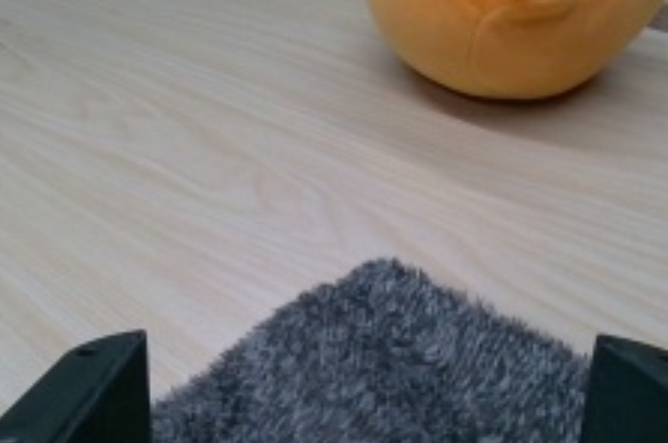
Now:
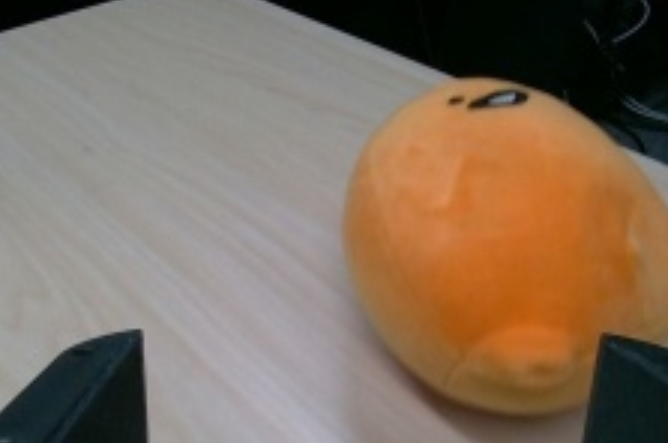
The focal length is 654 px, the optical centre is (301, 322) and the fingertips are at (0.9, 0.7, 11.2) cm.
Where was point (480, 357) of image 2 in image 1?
[498, 0]
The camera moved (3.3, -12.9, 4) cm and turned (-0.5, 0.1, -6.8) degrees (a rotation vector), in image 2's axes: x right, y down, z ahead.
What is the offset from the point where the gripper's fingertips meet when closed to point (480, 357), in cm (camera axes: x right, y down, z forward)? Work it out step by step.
Same point in image 1: (498, 0)
Lens distortion: small
With the camera's turn undone = (498, 0) rotated by (0.5, -0.1, 6.8) degrees = (535, 19)
Parallax in y = 19 - 357 = -338 px
Pixels from centre = 19 - 322 = -303 px
Depth = (focal length · move down - pixels from centre · move ahead) / parallax = (654 · (-12.9) - (-303) · 4) / (-338) = (-8436.6 - (-1212)) / (-338) = -7224.6 / (-338) = 21.4 cm
Right of the camera = (x - centre x) · depth / focal length = (480 - 301) · 21.4 / 654 = 5.9 cm
Down from the camera = (y - centre y) · depth / focal length = (357 - 322) · 21.4 / 654 = 1.1 cm
From the fingertips = (right, down, depth) - fingertips = (5.9, 1.1, 21.4) - (0.9, 0.7, 11.2) = (5.0, 0.4, 10.2) cm
Would the fingertips close on that exact spot? no
